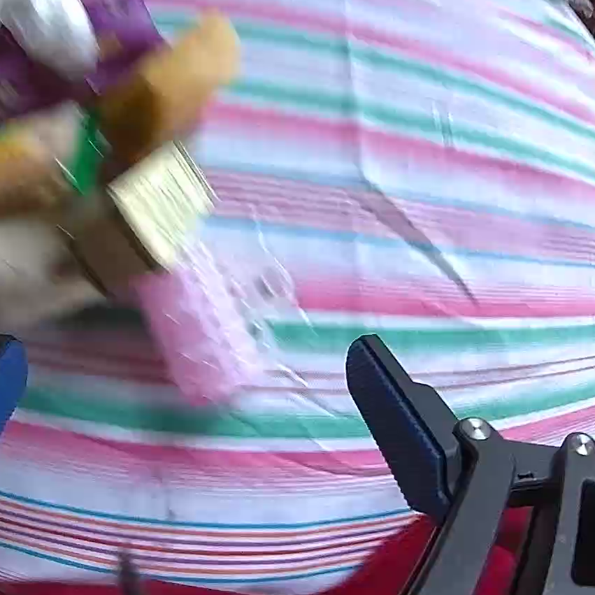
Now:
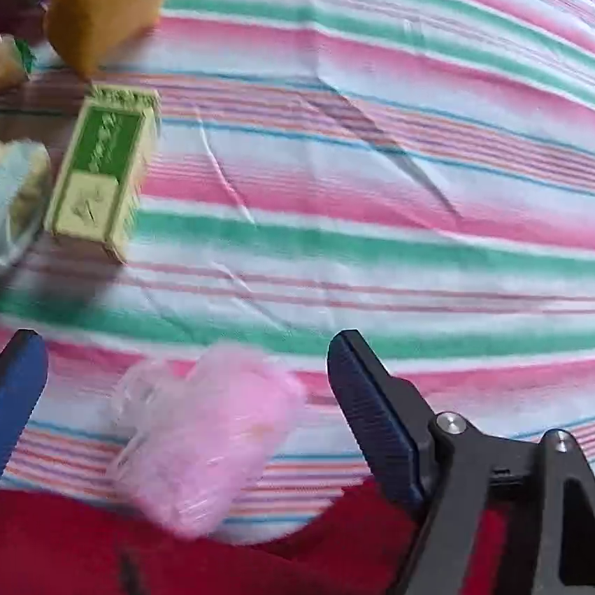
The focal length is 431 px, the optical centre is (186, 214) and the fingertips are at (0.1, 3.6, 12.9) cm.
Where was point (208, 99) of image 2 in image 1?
[262, 196]
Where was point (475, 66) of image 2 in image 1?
[492, 152]
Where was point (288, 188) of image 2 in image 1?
[338, 289]
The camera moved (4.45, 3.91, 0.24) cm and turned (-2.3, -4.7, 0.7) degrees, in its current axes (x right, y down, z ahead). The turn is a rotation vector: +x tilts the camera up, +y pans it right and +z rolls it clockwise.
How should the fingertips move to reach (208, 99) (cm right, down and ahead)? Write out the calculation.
In image 1: (262, 196)
Lens distortion: small
With the camera's turn undone = (262, 196) rotated by (2.3, 4.7, -0.7) degrees = (299, 177)
Shift in x = 299 - 208 = 91 px
Pixels from centre = 299 - 186 = 113 px
Depth = (focal length · move right - pixels from centre · move ahead) / shift = (431 · 4.45 - 113 · 0.24) / 91 = (1917.95 - 27.12) / 91 = 1890.83 / 91 = 20.8 cm
Right of the camera ≈ 1.1 cm
Down from the camera ≈ -5.7 cm
From the fingertips = (right, down, depth) - fingertips = (1.1, -5.7, 20.8) - (0.1, 3.6, 12.9) = (1.0, -9.3, 7.9) cm
Between the fingers? no
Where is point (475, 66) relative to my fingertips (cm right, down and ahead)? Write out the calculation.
In image 1: (492, 152)
Lens distortion: too large to triangulate
Depth ≈ 21.1 cm
Right of the camera ≈ 17.9 cm
Down from the camera ≈ -9.2 cm
From the fingertips = (right, down, depth) - fingertips = (17.9, -9.2, 21.1) - (0.1, 3.6, 12.9) = (17.8, -12.8, 8.2) cm
Between the fingers? no
